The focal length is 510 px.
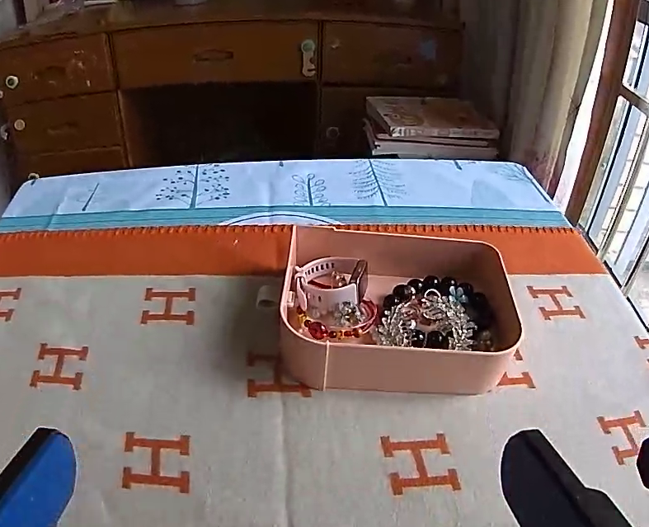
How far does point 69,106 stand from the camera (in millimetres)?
1131

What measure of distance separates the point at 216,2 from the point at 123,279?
1.022 metres

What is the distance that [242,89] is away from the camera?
1.364 m

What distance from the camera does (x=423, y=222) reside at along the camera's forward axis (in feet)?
1.722

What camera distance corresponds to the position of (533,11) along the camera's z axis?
0.758 meters

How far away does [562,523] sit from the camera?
7.9 centimetres

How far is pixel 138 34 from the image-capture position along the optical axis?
1.049 meters

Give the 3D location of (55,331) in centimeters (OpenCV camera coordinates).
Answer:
(-22.5, 5.6, 38.1)

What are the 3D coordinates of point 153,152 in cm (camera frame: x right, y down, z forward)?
(-48.7, -32.4, 138.3)

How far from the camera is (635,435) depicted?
0.324 metres

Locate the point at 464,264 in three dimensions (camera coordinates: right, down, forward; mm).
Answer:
(123, 0, 434)

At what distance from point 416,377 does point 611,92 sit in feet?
2.912

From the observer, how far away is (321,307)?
390 mm

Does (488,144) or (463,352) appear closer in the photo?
(463,352)

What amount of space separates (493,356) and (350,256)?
0.524ft

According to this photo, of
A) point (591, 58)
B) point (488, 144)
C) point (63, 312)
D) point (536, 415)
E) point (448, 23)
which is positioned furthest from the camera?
point (448, 23)

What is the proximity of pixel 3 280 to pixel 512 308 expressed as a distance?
0.462 m

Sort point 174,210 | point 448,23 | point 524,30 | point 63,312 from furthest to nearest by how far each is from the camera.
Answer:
point 448,23 > point 524,30 > point 174,210 > point 63,312

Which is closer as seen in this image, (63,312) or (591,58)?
(63,312)

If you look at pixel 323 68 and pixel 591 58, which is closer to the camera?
pixel 591 58

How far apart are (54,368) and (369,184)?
0.390 m

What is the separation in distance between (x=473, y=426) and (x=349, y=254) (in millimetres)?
181

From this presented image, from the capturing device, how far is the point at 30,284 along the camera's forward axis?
42.3 centimetres
